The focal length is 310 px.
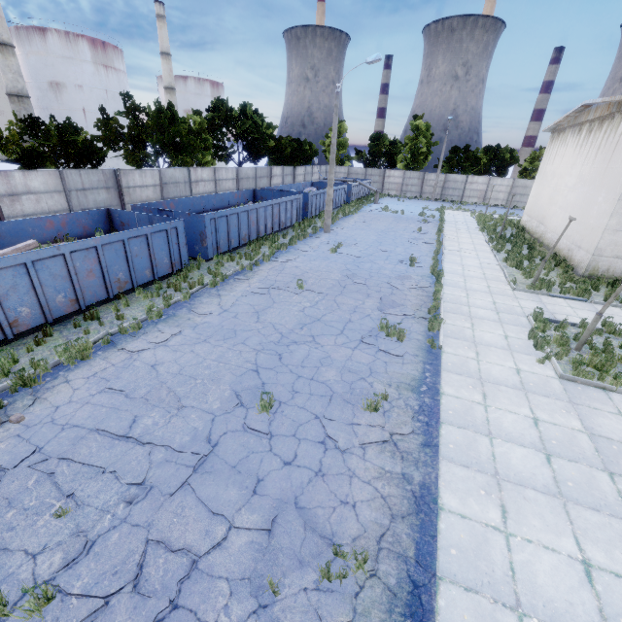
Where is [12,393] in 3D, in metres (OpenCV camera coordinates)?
(-6.48, 1.78, 6.74)

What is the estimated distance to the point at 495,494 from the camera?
5.33m

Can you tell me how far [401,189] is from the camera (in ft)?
156

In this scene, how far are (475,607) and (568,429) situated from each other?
15.3 feet

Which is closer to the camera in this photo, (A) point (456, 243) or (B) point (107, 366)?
(B) point (107, 366)

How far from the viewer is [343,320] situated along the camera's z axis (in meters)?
10.7

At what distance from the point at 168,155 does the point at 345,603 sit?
2498cm

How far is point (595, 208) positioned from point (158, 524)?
892 inches

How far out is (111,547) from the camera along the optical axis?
14.1 feet

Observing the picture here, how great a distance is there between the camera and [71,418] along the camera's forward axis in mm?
6277

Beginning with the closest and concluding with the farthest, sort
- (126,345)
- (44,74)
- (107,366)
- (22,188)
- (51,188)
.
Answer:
(107,366)
(126,345)
(22,188)
(51,188)
(44,74)

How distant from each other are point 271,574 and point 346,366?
4.90 m

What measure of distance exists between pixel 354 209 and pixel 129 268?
82.8 feet

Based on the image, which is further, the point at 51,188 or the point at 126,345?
the point at 51,188

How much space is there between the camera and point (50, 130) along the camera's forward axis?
683 inches

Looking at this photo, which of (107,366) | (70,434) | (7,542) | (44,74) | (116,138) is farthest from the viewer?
(44,74)

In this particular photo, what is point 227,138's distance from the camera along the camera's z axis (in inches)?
1268

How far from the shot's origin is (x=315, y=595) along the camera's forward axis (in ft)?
13.0

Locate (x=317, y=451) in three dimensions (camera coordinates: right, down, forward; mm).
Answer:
(120, 2665, 5902)

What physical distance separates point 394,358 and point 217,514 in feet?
19.1

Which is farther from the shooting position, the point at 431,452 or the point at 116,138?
the point at 116,138

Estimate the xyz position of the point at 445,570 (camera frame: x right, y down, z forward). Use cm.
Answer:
(186, 358, 430)

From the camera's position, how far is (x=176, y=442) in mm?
5828
